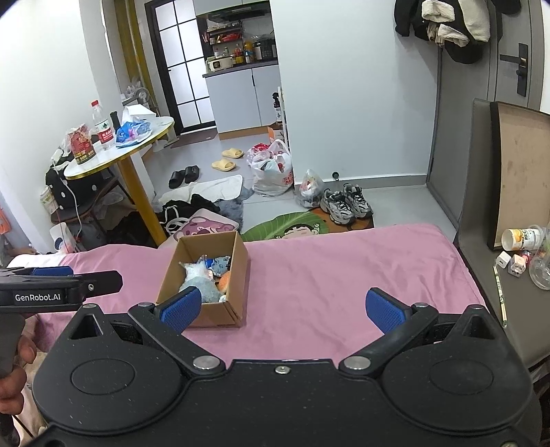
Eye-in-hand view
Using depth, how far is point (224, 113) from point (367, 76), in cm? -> I get 169.5 cm.
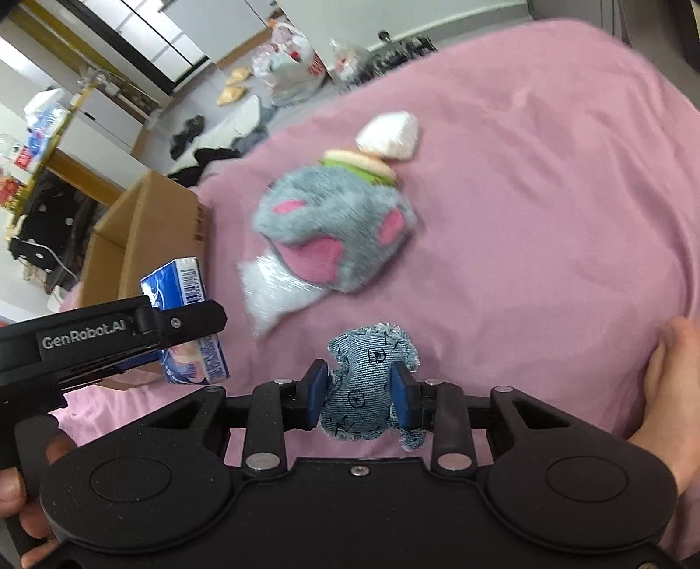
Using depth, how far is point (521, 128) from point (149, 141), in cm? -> I get 277.4 cm.
